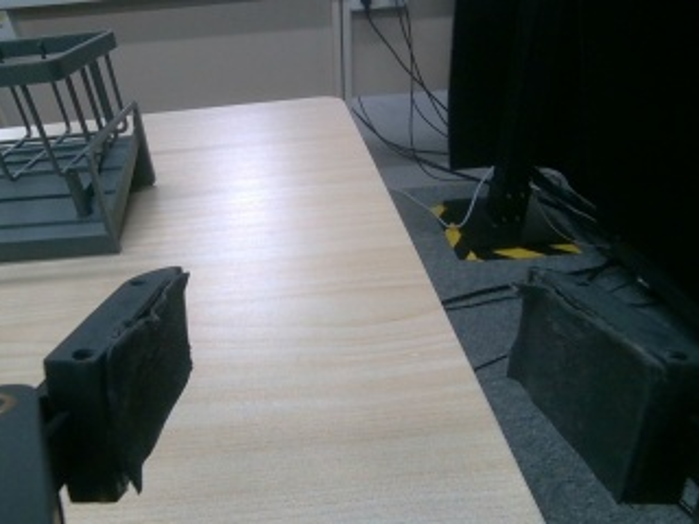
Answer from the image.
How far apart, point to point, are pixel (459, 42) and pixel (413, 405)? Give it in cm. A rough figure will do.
135 centimetres
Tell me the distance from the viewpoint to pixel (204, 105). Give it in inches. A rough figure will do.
62 inches
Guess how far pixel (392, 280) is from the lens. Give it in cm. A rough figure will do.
24 centimetres
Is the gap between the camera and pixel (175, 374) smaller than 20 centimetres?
yes
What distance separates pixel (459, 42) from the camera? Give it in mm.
1323 millimetres
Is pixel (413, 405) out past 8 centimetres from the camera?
yes
